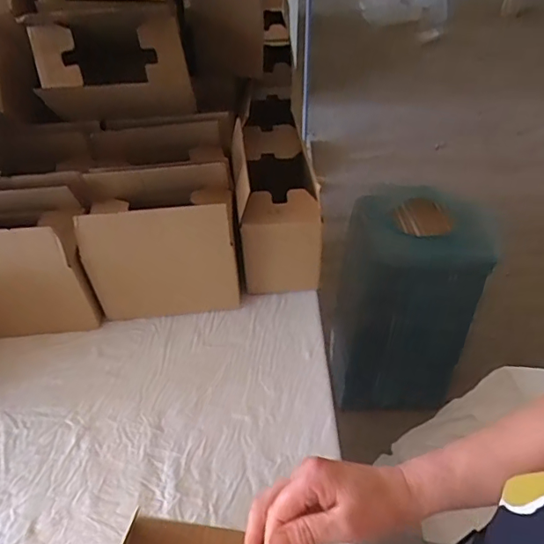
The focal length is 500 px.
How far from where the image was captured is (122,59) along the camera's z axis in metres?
0.82

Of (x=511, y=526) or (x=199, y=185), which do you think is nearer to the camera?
(x=511, y=526)

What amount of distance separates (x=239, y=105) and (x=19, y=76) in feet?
1.39

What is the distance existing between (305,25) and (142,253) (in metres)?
2.21

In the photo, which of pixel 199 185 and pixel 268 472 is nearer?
pixel 268 472

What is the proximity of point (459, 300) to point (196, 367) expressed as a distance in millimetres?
713

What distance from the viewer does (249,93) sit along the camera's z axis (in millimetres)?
1054

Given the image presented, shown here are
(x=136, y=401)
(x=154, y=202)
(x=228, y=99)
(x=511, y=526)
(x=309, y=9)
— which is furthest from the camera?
(x=309, y=9)

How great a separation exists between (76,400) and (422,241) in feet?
2.58

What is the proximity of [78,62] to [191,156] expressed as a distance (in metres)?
0.24

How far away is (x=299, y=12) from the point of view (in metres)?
2.47

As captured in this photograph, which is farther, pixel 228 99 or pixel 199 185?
pixel 228 99

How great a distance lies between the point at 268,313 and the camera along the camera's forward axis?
0.87m

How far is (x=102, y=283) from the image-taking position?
0.81 meters

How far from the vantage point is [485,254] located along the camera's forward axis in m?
1.15

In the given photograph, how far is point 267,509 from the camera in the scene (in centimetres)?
39.4

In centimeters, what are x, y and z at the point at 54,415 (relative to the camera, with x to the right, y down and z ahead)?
(-32.5, 21.3, 74.4)

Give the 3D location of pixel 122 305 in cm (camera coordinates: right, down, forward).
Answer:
(-25.3, 5.6, 84.6)

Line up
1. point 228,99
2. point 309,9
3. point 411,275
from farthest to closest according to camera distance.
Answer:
point 309,9
point 411,275
point 228,99

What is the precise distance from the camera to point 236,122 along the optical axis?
3.050ft

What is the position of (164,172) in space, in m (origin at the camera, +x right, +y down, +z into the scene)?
(-0.173, -0.159, 0.801)

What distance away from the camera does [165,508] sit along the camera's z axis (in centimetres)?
64.4

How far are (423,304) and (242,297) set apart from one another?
1.881ft
